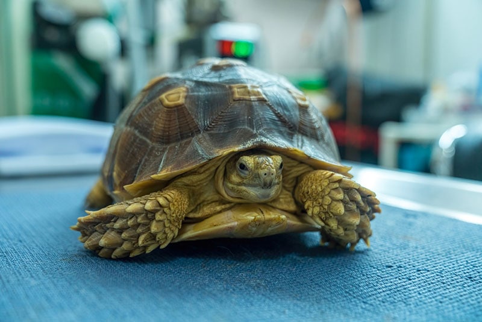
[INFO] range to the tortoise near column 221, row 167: 46.9 cm
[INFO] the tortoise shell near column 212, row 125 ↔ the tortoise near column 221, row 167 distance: 2.8 cm
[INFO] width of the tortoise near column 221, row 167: 15.9 cm
